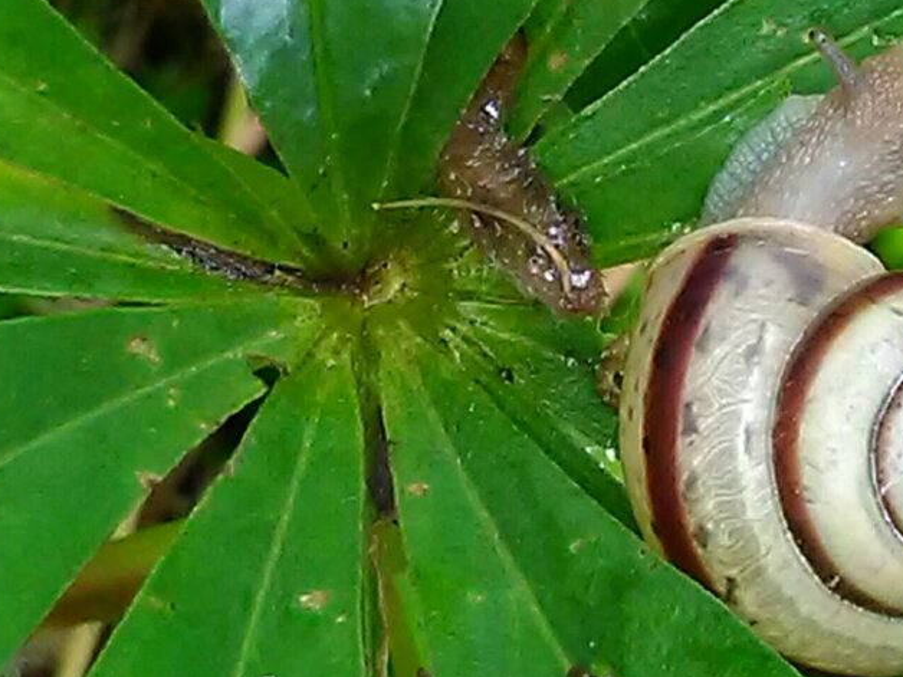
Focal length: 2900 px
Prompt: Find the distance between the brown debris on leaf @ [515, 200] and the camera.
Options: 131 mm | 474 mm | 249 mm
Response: 131 mm

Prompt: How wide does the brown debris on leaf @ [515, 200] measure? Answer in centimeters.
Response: 0.4 cm.

